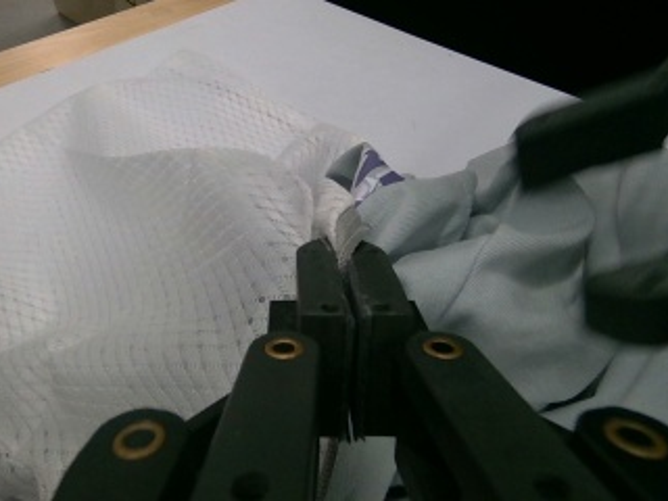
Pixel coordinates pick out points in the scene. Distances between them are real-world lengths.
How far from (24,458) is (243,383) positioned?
15.1cm

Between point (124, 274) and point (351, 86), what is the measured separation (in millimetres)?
229

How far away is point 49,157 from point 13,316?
117 mm

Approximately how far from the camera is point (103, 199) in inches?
9.77

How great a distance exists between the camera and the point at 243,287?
171 millimetres

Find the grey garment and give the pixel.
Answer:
[516,303]

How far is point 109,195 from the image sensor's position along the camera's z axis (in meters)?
0.25

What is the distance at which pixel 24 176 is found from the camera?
10.01 inches

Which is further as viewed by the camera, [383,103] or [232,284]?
[383,103]

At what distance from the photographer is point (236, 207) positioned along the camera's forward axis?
0.18m

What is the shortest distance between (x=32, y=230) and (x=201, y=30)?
0.26 m

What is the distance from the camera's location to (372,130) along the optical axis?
317mm

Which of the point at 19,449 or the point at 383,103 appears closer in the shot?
the point at 19,449

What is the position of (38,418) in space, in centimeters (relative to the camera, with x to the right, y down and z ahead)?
(-11.6, 6.6, 16.7)

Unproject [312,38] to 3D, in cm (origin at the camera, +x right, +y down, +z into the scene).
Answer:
(-2.0, -18.9, 40.2)

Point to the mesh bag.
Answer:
[88, 241]

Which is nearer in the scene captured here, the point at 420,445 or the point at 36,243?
the point at 420,445

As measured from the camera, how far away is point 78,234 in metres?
0.23

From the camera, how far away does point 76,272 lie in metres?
0.22
